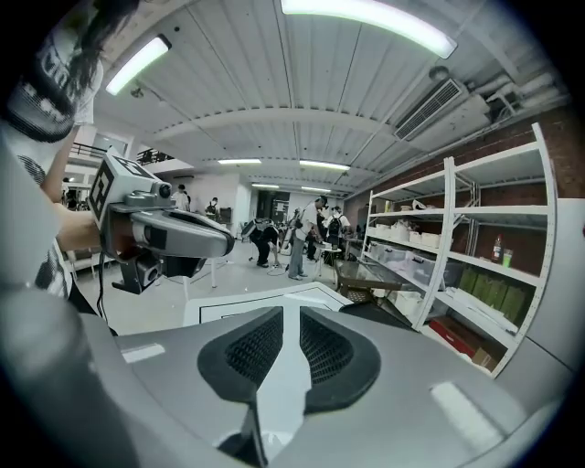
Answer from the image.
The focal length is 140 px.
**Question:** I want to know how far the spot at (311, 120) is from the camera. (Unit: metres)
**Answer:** approx. 1.85 metres

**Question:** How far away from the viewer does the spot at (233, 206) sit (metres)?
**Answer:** approx. 4.99 metres

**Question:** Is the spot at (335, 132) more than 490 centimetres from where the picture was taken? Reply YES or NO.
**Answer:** NO

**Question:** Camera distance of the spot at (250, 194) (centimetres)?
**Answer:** approx. 527 centimetres

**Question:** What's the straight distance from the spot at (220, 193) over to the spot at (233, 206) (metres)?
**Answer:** approx. 0.75 metres

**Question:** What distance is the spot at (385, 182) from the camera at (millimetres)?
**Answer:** approx. 3415 millimetres

